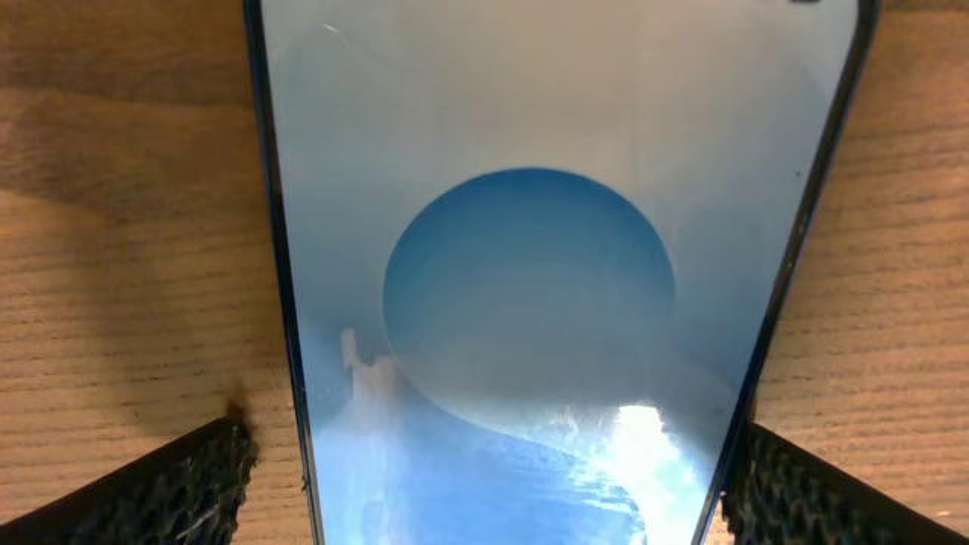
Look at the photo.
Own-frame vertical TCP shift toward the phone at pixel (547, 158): up
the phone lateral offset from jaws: right: 0.009 metres
